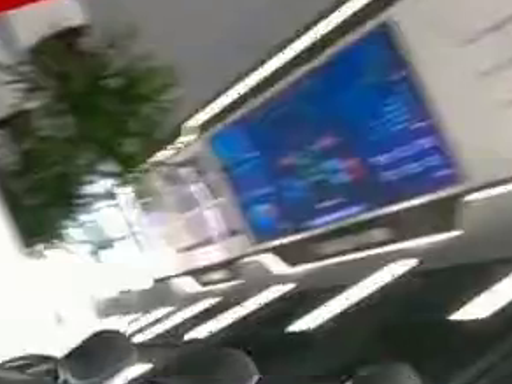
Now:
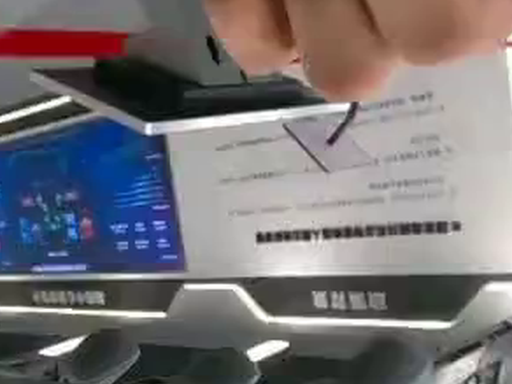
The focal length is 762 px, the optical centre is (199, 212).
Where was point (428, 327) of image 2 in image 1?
out of view
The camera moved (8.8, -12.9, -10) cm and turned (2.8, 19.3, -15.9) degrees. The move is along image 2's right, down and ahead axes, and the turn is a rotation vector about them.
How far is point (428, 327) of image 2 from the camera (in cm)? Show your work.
In image 1: out of view, so can't triangulate
Estimated depth ≈ 484.4 cm
